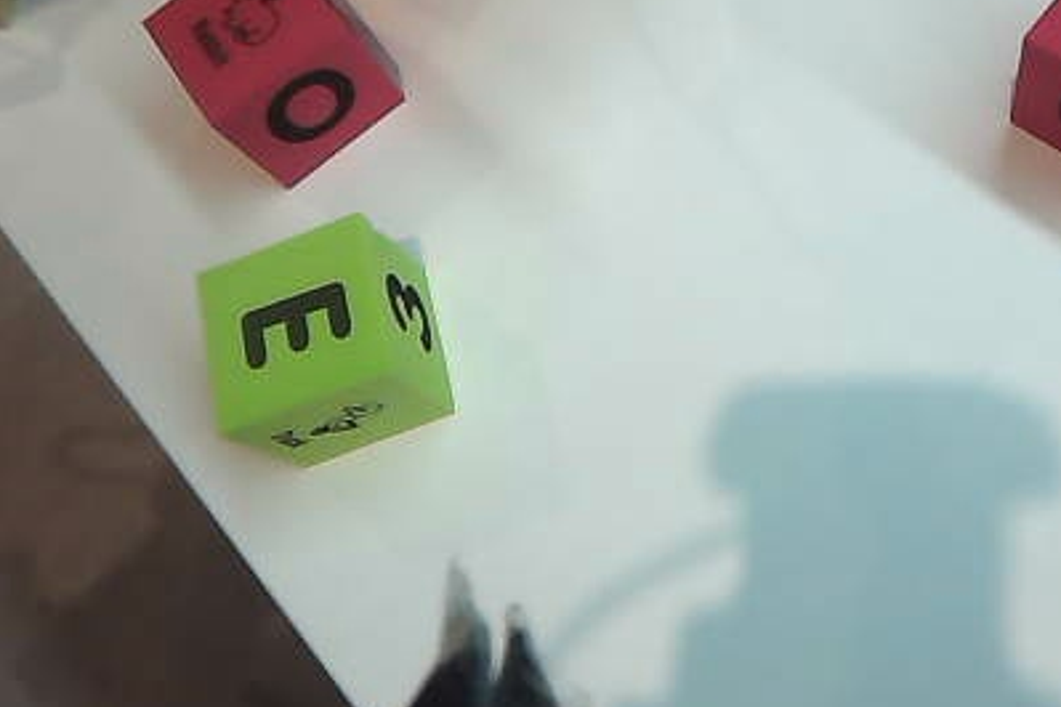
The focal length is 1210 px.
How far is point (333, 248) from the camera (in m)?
0.338
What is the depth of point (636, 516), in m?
0.339
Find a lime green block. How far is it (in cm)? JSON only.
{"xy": [320, 322], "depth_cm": 33.0}
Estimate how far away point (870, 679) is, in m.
0.309
